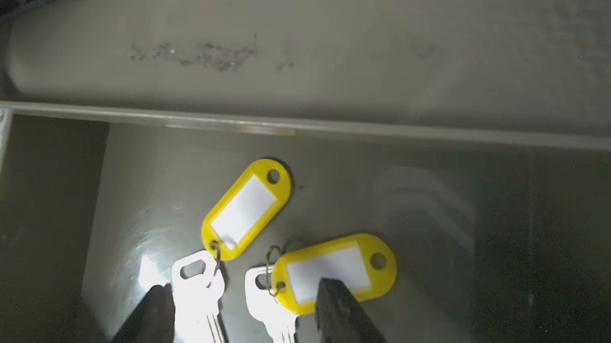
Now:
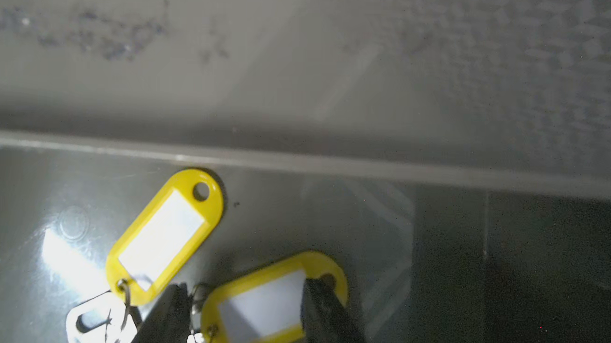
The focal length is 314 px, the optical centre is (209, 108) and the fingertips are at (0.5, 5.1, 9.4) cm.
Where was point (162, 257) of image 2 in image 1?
[243, 226]
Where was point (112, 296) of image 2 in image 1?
[206, 253]
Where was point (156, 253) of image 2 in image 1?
[239, 222]
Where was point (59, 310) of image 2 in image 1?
[167, 262]
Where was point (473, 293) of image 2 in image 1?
[517, 280]
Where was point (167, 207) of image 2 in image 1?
[247, 187]
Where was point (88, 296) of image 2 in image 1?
[188, 252]
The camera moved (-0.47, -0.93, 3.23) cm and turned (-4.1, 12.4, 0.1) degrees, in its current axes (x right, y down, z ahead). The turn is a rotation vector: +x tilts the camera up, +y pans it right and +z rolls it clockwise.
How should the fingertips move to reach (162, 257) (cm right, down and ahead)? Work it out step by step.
Match in image 1: (243, 226)
Lens distortion: small
Without the rotation = (243, 226) rotated by (4.1, -12.4, -0.1) degrees = (175, 201)
Parallax in y = 201 - 257 = -56 px
Pixels from centre = 201 - 108 = 93 px
Depth = (focal length * move down - pixels from centre * move ahead) / parallax = (314 * (-0.93) - 93 * 3.23) / (-56) = (-292.02 - 300.39) / (-56) = -592.41 / (-56) = 10.6 cm
Right of the camera ~ -1.6 cm
Down from the camera ~ 4.7 cm
From the fingertips = (right, down, depth) - fingertips = (-1.6, 4.7, 10.6) - (0.5, 5.1, 9.4) = (-2.1, -0.4, 1.2) cm
Between the fingers? maybe
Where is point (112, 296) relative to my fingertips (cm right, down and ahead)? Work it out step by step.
Match in image 1: (206, 253)
Lens distortion: small
Without the rotation = (206, 253) rotated by (4.1, -12.4, -0.1) degrees = (138, 230)
Parallax in y = 230 - 296 = -66 px
Pixels from centre = 230 - 108 = 122 px
Depth = (focal length * move down - pixels from centre * move ahead) / parallax = (314 * (-0.93) - 122 * 3.23) / (-66) = (-292.02 - 394.06) / (-66) = -686.08 / (-66) = 10.4 cm
Right of the camera ~ -3.2 cm
Down from the camera ~ 5.8 cm
From the fingertips = (right, down, depth) - fingertips = (-3.2, 5.8, 10.4) - (0.5, 5.1, 9.4) = (-3.7, 0.7, 1.0) cm
Between the fingers? maybe
